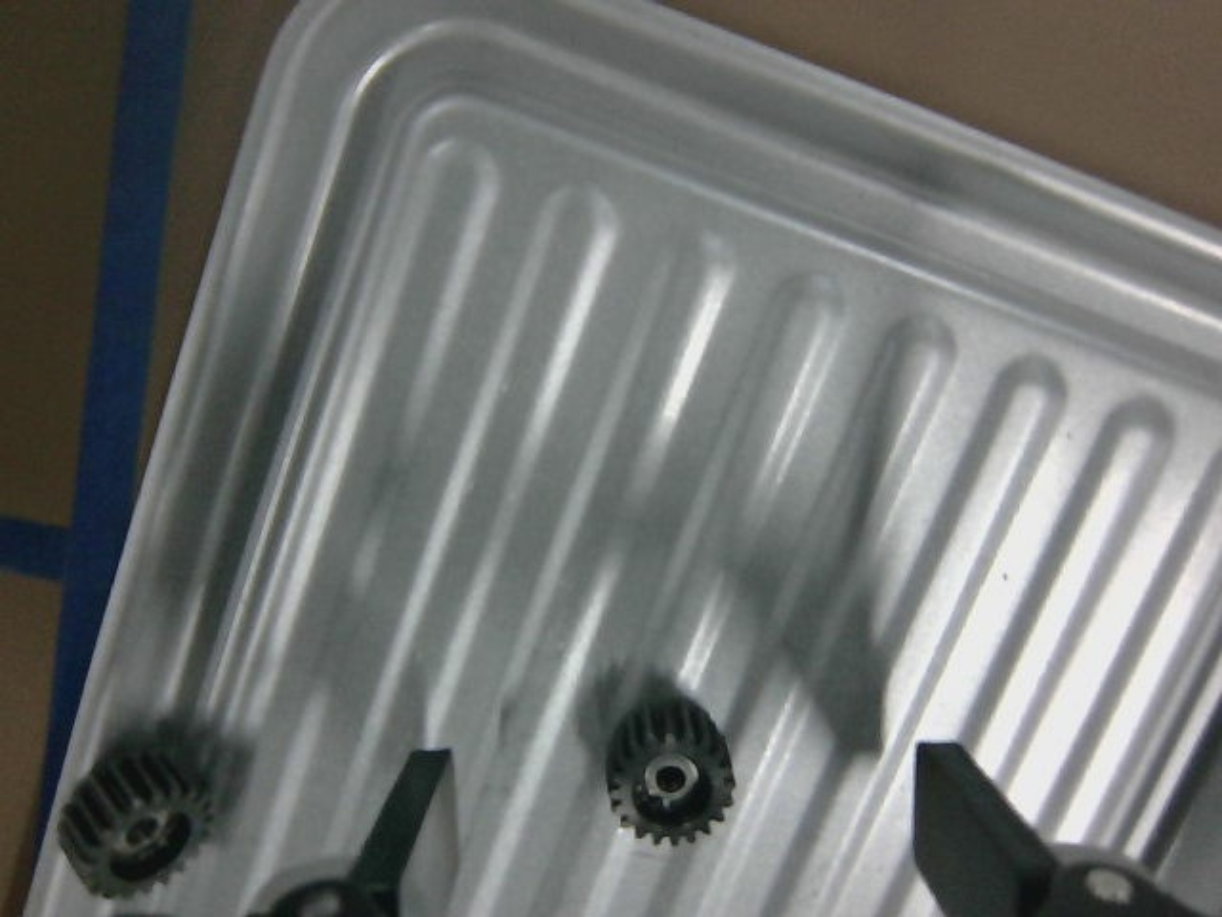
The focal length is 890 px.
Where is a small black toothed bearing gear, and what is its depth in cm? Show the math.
Position in the image: (669, 755)
Opposite edges: (607, 782), (729, 760)
Apparent size = sqrt((729 - 607)^2 + (782 - 760)^2) = 124 px
Physical size ≈ 2.1 cm
Distance = focal length * physical size / apparent size = 890 * 2.1 / 124 = 15.1 cm
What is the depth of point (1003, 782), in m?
0.16
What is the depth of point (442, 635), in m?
0.15
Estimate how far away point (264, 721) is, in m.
0.16
